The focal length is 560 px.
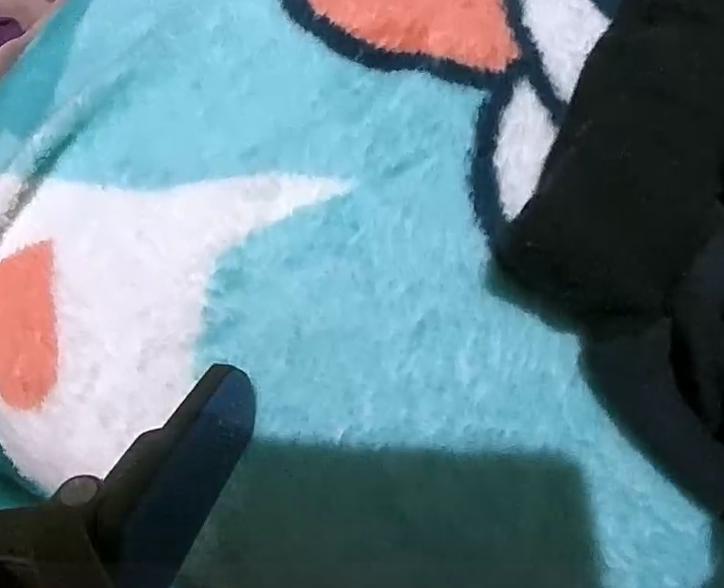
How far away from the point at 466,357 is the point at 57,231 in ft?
0.41

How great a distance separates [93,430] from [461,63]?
0.14 m

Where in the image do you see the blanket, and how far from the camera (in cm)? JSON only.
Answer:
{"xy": [279, 159], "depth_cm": 14.9}

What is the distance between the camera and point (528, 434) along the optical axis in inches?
4.27

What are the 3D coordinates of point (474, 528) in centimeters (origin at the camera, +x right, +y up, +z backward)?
(2.0, -4.7, -10.3)

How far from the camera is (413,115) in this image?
0.15 meters

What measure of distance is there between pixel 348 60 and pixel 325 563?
0.14 metres

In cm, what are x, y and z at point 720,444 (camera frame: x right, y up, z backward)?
(6.9, -3.3, -9.3)

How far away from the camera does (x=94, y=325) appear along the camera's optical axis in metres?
0.14

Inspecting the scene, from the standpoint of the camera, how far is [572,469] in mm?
104

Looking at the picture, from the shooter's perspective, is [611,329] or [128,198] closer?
[611,329]

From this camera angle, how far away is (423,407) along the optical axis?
0.12 metres

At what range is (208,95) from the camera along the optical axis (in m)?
0.17

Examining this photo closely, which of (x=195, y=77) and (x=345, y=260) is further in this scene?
(x=195, y=77)

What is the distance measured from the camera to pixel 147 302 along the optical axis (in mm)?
138

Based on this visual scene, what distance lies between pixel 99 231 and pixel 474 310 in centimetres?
10.8

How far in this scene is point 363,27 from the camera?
0.17 meters

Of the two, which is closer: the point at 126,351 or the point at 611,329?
the point at 611,329
